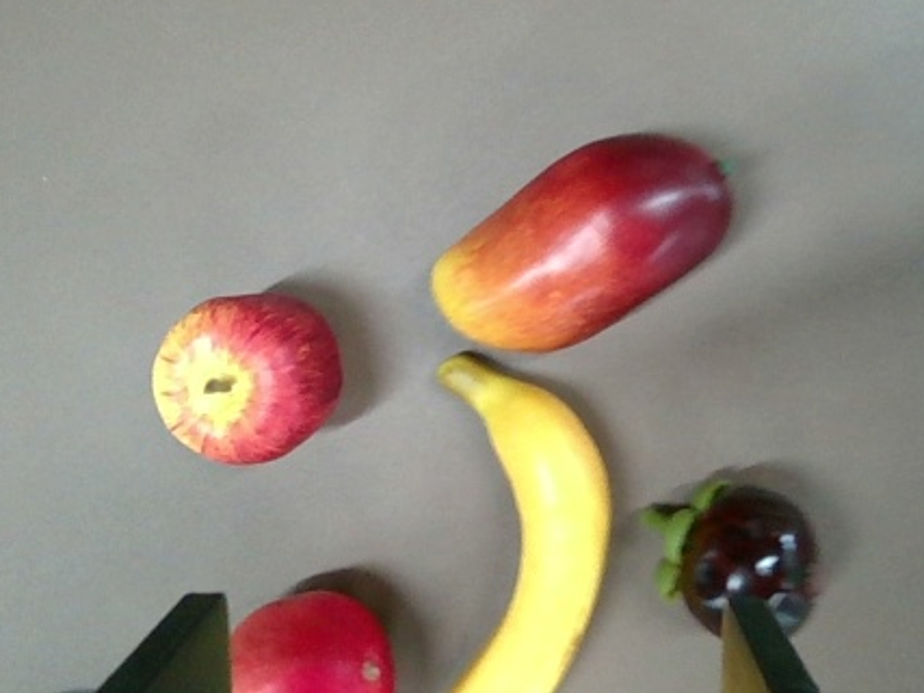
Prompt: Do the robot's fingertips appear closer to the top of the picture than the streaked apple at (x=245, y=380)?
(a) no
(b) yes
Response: a

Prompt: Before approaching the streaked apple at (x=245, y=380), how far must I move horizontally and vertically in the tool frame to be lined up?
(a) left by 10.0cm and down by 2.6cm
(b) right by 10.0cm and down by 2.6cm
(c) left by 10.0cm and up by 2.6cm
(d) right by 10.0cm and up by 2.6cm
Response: c

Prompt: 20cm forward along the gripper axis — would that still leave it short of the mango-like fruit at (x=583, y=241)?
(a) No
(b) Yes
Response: a

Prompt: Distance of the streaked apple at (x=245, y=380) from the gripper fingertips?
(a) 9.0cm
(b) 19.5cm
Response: b

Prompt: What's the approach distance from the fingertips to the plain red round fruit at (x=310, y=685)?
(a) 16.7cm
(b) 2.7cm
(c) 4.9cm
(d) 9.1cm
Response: a

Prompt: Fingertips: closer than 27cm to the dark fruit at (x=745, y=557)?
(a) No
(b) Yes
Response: b

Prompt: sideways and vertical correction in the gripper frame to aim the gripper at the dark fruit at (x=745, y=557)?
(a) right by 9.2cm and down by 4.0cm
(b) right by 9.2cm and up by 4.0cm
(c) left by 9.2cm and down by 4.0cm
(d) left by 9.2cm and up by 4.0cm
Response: a

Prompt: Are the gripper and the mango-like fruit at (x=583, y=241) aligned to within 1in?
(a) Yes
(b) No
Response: b

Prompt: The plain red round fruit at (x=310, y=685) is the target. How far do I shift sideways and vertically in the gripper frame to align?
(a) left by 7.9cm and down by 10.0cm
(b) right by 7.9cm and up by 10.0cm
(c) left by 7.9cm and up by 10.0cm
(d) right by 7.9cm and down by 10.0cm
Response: a

